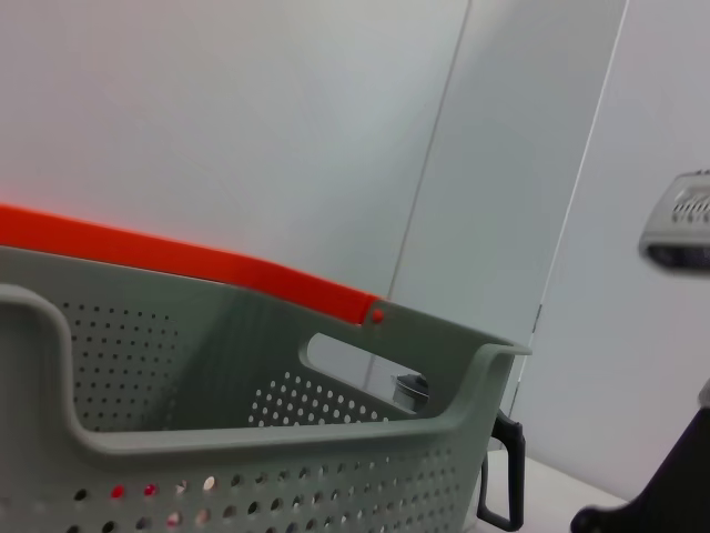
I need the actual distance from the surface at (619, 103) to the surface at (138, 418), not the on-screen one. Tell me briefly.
About 30.3 inches apart.
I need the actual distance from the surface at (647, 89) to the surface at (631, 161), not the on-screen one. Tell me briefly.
About 3.9 inches apart.
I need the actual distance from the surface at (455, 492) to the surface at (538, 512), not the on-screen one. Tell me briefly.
About 17.4 inches apart.
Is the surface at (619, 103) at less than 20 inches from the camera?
nope
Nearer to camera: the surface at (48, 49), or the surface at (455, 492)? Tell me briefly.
The surface at (455, 492) is nearer.
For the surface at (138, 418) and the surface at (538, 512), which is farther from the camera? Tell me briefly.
The surface at (538, 512) is deeper.
